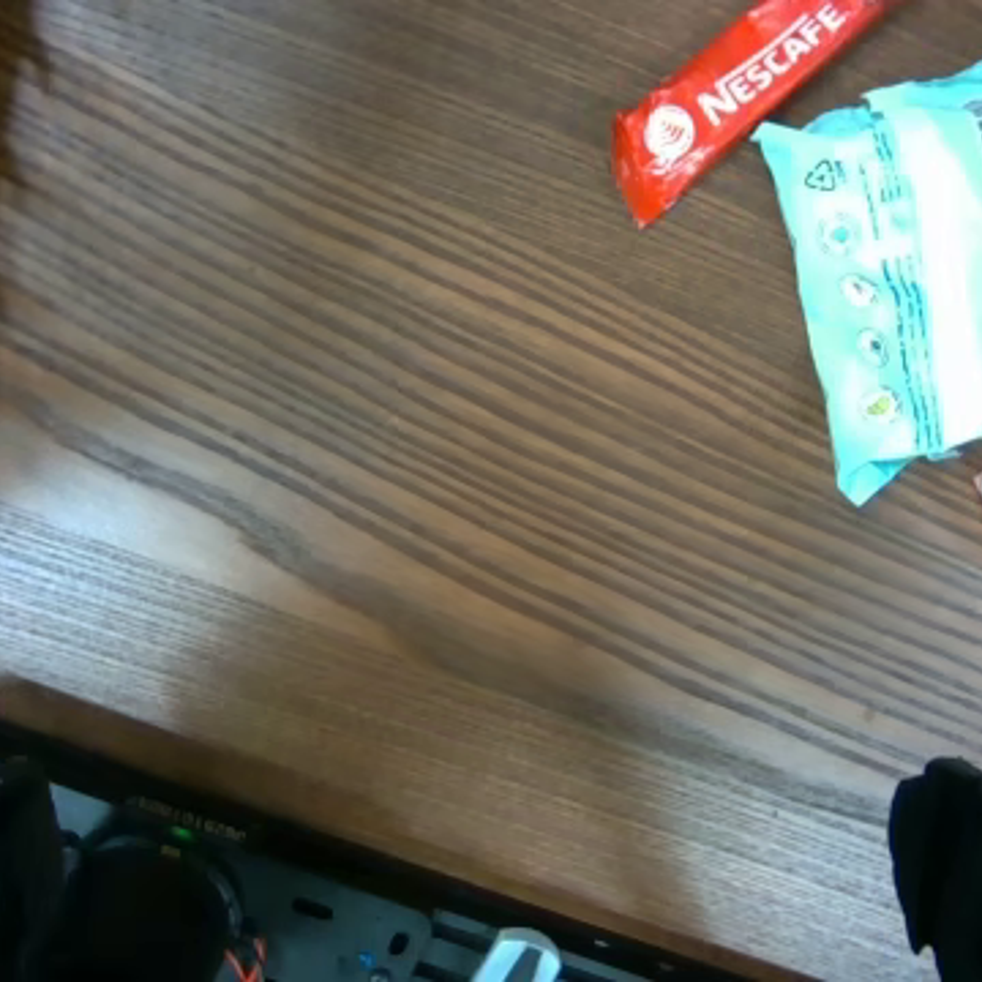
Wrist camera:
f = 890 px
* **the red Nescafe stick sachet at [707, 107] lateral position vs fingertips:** right 6.6 cm
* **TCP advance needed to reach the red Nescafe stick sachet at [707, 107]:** 21.7 cm
